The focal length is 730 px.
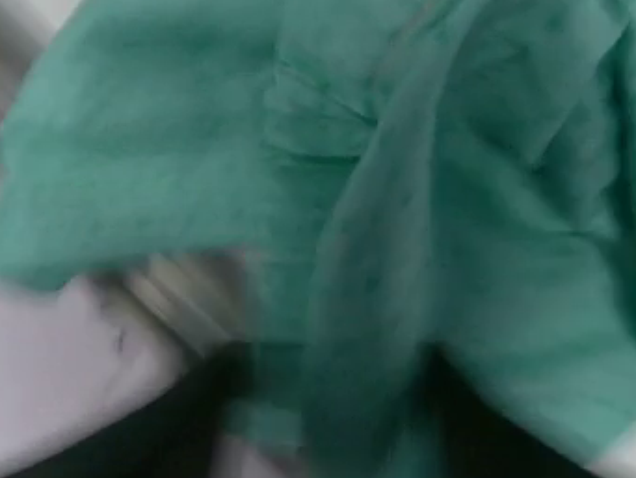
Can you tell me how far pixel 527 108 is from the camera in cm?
13.3

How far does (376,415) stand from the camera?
13.0 cm

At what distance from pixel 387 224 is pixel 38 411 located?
150 millimetres

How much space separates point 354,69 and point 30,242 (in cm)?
6.7

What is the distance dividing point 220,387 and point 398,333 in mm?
33

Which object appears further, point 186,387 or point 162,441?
point 186,387

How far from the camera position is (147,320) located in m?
0.204

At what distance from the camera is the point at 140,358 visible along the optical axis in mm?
206

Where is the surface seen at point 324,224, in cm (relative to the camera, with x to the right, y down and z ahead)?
(0.1, -0.3, 13.0)

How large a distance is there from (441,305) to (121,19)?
0.260 ft

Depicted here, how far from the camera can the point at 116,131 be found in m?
0.138

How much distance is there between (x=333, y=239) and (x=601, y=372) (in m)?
0.071

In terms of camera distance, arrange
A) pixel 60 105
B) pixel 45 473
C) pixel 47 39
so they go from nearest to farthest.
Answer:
1. pixel 45 473
2. pixel 60 105
3. pixel 47 39

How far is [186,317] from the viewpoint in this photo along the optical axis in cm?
20.3

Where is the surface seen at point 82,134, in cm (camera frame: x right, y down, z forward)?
(-4.3, -1.9, 13.8)

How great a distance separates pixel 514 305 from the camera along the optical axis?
0.146m

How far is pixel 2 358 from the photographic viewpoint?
0.720 feet

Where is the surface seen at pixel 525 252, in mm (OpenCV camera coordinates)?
(42, 3, 144)

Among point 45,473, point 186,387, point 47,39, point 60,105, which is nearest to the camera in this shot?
point 45,473

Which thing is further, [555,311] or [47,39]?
[47,39]

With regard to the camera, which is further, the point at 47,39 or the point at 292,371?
the point at 47,39

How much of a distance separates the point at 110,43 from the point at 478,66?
2.60 inches

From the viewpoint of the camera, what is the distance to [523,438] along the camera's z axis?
0.092 m
